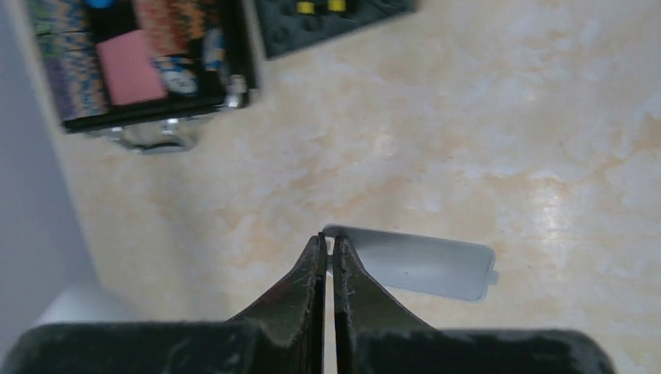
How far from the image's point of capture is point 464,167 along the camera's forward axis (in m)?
0.27

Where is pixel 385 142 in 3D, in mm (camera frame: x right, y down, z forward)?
(41, -33, 302)

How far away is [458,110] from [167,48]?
245 millimetres

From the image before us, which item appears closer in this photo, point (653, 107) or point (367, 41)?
point (653, 107)

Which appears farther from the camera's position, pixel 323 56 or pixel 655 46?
pixel 323 56

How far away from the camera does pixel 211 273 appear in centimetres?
46.0

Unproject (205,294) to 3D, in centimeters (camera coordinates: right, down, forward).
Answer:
(-14.7, 12.6, 47.8)

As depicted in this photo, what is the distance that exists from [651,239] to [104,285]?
663mm

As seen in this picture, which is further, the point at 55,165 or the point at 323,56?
the point at 55,165

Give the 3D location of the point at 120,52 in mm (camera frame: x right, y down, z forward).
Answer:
(-212, -135, 410)

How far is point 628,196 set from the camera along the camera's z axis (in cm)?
22.6

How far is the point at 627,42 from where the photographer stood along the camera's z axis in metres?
0.21

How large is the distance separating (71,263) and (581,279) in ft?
2.26

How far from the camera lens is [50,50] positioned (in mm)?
444

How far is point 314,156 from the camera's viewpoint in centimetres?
34.1

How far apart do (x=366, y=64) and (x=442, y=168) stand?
0.307 ft

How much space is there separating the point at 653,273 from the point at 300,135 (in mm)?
261

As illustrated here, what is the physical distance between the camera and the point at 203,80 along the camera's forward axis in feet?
1.18

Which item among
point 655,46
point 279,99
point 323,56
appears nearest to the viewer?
point 655,46

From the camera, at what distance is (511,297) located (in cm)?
27.9

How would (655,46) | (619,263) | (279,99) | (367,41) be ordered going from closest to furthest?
(655,46)
(619,263)
(367,41)
(279,99)

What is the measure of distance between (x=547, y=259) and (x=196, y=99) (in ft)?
0.98

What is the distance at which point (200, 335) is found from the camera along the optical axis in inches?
1.35
